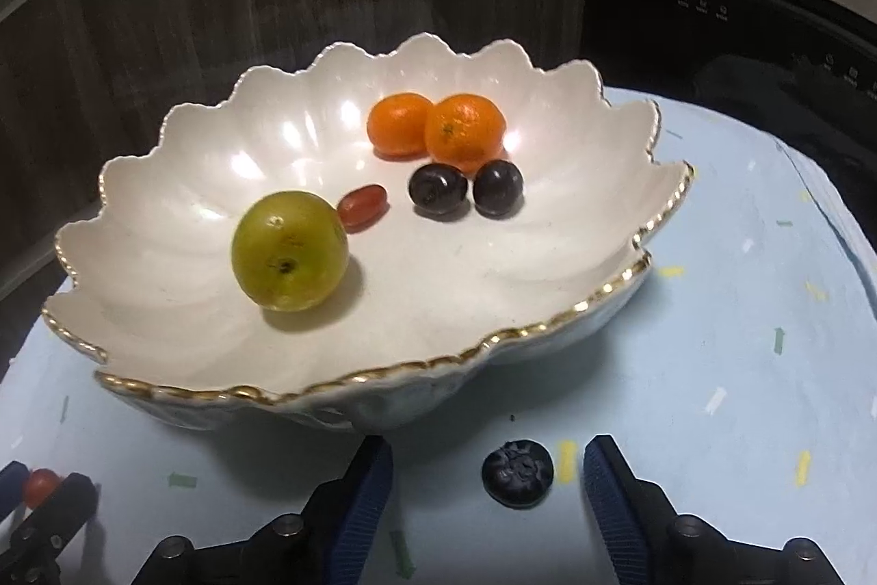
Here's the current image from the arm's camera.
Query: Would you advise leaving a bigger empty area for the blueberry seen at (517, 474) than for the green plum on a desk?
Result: no
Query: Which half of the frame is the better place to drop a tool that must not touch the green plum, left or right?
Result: right
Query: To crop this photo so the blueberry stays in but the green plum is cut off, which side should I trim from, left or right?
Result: left
